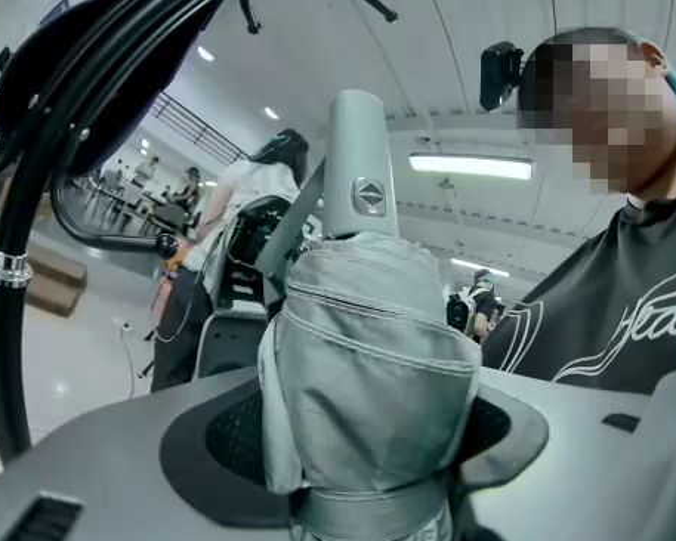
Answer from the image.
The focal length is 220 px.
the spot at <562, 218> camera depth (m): 2.2
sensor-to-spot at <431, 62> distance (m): 1.3
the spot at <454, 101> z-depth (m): 1.6
